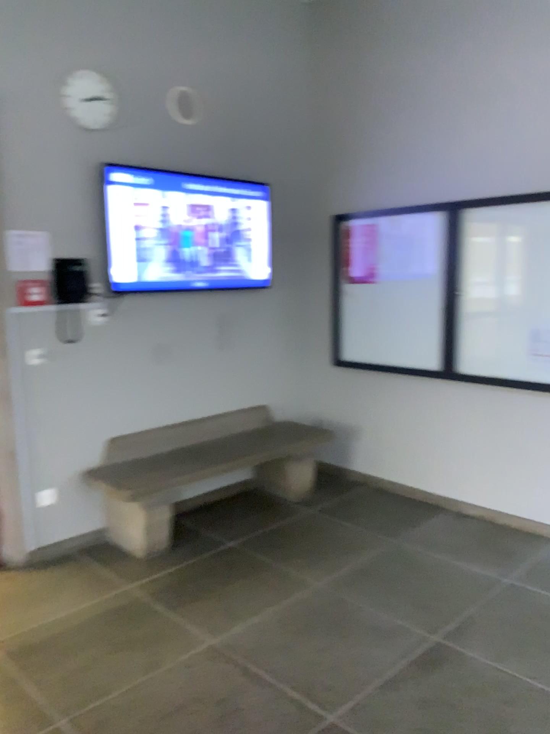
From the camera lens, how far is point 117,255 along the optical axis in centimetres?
360

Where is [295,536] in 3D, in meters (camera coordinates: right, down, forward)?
(0.13, 1.06, 3.69)

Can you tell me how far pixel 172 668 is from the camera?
2473mm

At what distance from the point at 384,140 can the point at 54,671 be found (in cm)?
365

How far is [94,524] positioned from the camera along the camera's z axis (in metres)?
3.72

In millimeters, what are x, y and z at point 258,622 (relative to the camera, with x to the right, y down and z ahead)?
(-72, 1184, 2781)

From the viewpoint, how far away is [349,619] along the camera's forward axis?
2.80 metres

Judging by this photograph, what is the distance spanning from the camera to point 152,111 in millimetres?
3711

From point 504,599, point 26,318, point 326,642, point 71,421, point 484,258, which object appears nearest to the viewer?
point 326,642

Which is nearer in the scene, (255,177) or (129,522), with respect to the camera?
(129,522)

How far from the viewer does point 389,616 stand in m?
2.81

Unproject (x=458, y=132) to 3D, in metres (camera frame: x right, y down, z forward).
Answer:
(1.14, -1.40, 3.82)

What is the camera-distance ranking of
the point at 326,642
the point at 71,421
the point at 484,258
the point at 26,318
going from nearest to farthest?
1. the point at 326,642
2. the point at 26,318
3. the point at 71,421
4. the point at 484,258

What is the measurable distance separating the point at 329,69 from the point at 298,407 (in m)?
2.54

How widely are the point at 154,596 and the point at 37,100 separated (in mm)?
2604

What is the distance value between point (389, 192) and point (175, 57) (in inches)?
64.4

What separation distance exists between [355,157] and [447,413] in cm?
192

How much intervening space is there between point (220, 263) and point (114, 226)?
79 cm

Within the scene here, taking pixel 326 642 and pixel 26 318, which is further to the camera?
pixel 26 318

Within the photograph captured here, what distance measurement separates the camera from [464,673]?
2.42 meters

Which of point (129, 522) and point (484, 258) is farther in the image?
point (484, 258)

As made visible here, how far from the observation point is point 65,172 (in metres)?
3.38

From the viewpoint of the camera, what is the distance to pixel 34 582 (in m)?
3.17
